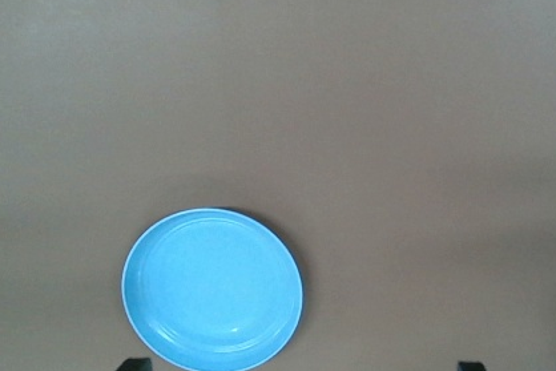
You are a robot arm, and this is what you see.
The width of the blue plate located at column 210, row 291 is 19.8 cm.
